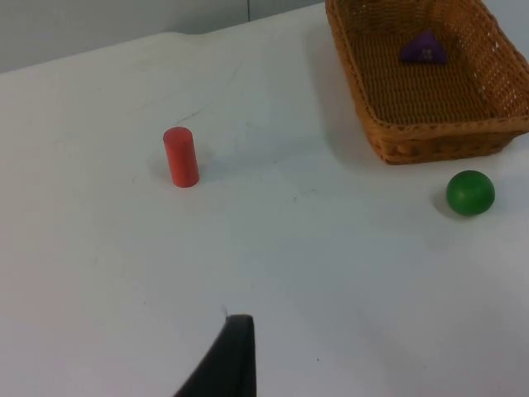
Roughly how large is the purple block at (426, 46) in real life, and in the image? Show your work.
Physical span: about 4.7 cm
Opposite edges: (404, 46), (442, 46)
Span in pixels = 442 - 404 = 38 px
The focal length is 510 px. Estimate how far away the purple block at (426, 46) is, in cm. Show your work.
Depth = focal length * physical span / span in pixels = 510 * 4.7 / 38 = 63.1 cm
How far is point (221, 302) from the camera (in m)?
0.448
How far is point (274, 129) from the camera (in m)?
0.600
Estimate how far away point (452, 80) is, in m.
0.646
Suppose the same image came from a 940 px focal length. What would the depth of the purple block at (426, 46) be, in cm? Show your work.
Depth = focal length * physical span / span in pixels = 940 * 4.7 / 38 = 116.3 cm
